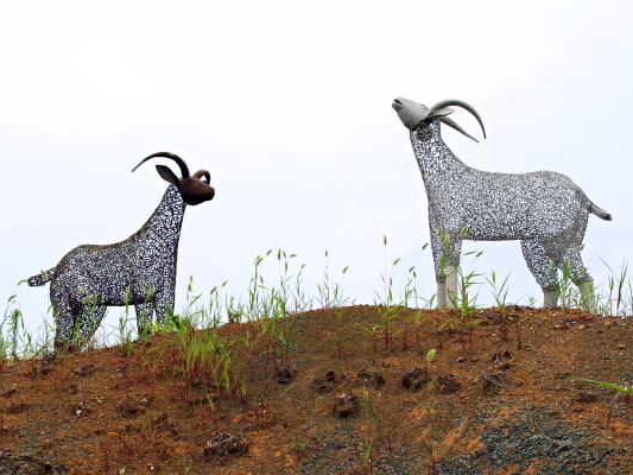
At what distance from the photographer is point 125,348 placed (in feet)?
33.1

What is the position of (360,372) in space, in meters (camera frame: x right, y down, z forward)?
(0.28, 0.87, 7.87)

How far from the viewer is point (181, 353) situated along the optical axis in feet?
29.4

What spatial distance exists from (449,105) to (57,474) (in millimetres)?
9038

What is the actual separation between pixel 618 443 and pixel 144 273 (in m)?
9.22

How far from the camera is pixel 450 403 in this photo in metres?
7.09

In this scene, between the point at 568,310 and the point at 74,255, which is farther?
the point at 74,255

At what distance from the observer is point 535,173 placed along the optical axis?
14.9 meters

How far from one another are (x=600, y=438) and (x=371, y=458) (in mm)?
1150

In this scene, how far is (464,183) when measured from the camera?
14.5 m

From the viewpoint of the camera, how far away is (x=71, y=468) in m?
6.87

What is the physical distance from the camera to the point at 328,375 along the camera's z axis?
26.3ft

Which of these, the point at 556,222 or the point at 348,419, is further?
the point at 556,222

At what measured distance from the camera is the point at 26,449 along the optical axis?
23.6 feet

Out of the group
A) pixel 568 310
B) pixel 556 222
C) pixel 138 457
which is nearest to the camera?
pixel 138 457

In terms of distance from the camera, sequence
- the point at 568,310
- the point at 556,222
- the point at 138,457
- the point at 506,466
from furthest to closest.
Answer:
the point at 556,222 → the point at 568,310 → the point at 138,457 → the point at 506,466

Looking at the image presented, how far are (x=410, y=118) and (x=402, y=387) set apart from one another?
25.2ft

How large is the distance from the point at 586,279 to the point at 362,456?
336 inches

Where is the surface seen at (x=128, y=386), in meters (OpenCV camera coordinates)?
(-1.33, 1.06, 8.61)

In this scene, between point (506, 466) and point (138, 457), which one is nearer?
point (506, 466)

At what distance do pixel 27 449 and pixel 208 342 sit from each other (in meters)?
2.08

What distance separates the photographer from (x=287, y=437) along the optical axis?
23.2ft

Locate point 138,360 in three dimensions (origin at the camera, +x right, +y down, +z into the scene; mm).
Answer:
(-1391, 960, 9502)
